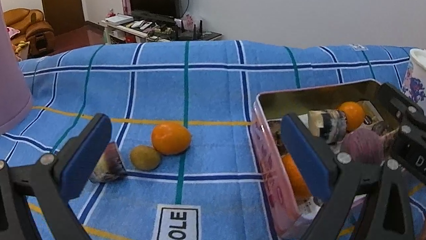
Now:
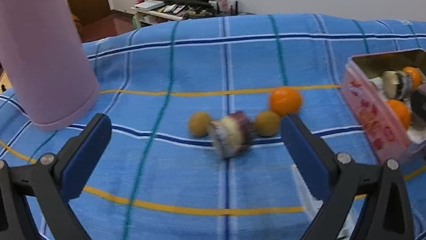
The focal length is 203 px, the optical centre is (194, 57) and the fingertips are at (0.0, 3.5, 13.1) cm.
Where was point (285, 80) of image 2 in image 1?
[185, 113]
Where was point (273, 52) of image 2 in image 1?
[179, 83]
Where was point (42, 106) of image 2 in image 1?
out of view
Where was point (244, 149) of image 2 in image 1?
[119, 178]
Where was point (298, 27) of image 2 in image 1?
[214, 56]
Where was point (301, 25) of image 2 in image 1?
[218, 54]
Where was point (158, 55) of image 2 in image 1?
[78, 78]
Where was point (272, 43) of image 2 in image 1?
[180, 73]
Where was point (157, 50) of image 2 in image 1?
[77, 73]
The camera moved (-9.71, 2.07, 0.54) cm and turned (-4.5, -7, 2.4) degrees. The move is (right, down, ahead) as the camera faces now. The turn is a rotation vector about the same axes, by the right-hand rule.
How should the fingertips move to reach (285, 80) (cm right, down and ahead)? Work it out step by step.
Same point in image 1: (185, 113)
Lens distortion: too large to triangulate
Depth by eye ≈ 25.0 cm
Right of the camera ≈ 12.0 cm
Down from the camera ≈ 3.0 cm
From the fingertips = (right, down, depth) − fingertips = (12.0, 3.0, 25.0) − (0.0, 3.5, 13.1) = (12.0, -0.5, 11.9) cm
Is that point where the fingertips would close? no
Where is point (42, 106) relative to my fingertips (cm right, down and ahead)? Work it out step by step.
Same point in image 1: out of view, so can't triangulate
Depth by eye ≈ 21.0 cm
Right of the camera ≈ -20.4 cm
Down from the camera ≈ 6.5 cm
From the fingertips = (right, down, depth) − fingertips = (-20.4, 6.5, 21.0) − (0.0, 3.5, 13.1) = (-20.4, 3.0, 7.9) cm
Is that point where the fingertips would close? no
